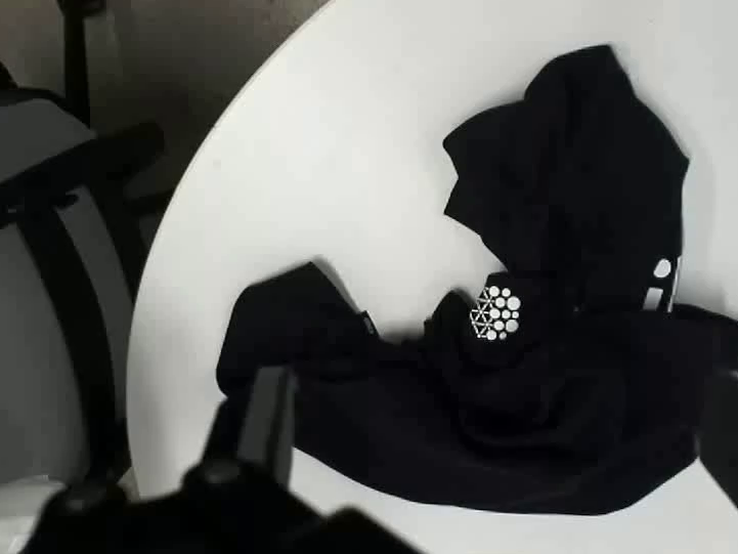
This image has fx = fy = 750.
Report the depth value at the spot at (380, 406). Answer in a sentence. Answer: The image puts the spot at (380, 406) at a depth of 55.8 cm.
How far do you reckon the spot at (380, 406) is from the spot at (657, 201)? Answer in a sentence. Answer: Going straight from the spot at (380, 406) to the spot at (657, 201) covers 23.9 cm.
What's the depth to the spot at (352, 402)? Answer in a sentence. Answer: Looking through the camera, the spot at (352, 402) is about 55.8 cm away.
Camera distance of the spot at (148, 148)? Answer in a sentence. Answer: The z-distance from the camera to the spot at (148, 148) is 92.8 cm.
How far into the scene is the spot at (720, 308), counting from the camera? Answer in a sentence. Answer: Measured from the camera, the spot at (720, 308) is 53.8 cm away.
What's the camera's distance to the spot at (657, 201)? Answer in a sentence. Answer: Relative to the camera, the spot at (657, 201) sits at a depth of 49.5 cm.
